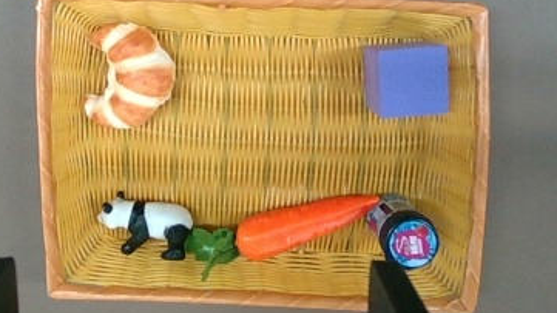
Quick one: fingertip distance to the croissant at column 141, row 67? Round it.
39 centimeters
